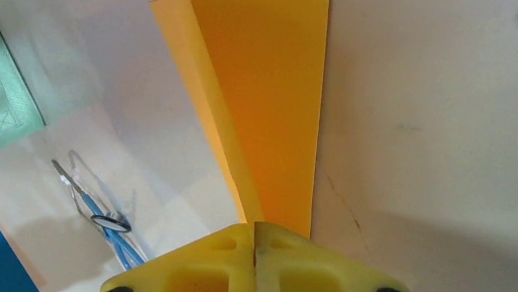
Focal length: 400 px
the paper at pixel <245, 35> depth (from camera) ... 107mm
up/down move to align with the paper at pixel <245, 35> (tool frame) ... 40mm up
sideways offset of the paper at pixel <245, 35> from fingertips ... 3mm to the left
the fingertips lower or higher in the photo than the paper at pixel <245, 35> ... lower
